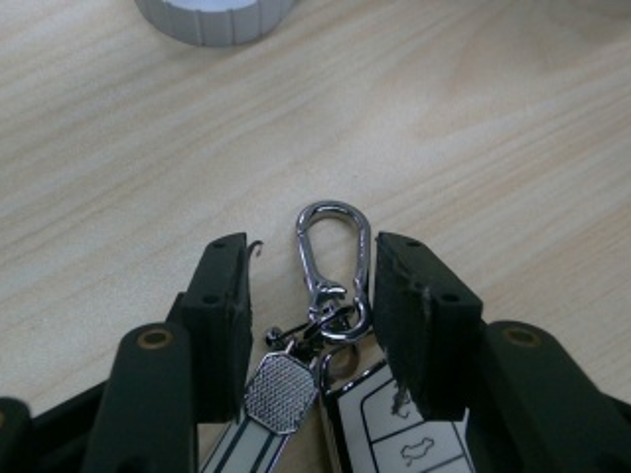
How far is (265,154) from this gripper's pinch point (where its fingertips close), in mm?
42

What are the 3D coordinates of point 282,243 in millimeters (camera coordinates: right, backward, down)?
(-10, -128, 2)

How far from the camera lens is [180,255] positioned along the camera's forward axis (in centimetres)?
12.3

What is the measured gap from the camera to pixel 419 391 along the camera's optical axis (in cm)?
7.5

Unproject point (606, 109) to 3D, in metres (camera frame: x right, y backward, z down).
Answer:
(0.100, -0.157, -0.044)

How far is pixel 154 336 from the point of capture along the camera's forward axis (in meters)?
0.066

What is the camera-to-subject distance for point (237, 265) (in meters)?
0.085

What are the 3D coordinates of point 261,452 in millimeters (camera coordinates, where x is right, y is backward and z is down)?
(-12, -95, 49)

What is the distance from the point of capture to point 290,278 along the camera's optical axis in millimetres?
126

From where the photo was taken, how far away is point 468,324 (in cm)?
7.0

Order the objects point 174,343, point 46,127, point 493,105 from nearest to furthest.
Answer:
point 174,343
point 46,127
point 493,105

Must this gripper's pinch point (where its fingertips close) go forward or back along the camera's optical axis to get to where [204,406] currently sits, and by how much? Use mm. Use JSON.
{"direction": "back", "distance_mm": 44}

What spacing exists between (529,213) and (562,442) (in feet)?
0.345

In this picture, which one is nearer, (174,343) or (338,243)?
(174,343)

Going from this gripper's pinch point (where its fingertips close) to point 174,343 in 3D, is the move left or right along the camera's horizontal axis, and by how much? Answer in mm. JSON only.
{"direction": "left", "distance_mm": 22}

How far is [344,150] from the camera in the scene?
139 mm

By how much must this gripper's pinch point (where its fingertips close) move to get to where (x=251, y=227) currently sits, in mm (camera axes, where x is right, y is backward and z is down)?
(-19, -14, -10)

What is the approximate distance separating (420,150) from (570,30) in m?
0.079

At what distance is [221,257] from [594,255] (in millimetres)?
120

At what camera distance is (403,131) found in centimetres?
14.3

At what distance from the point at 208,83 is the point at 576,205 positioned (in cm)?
12.6

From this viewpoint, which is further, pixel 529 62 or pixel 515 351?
pixel 529 62

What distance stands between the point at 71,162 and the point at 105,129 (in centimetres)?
1.5

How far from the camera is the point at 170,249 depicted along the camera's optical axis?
12.3cm

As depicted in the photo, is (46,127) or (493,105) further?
(493,105)

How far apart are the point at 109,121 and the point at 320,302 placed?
0.296 ft

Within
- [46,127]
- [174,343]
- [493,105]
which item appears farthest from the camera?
[493,105]
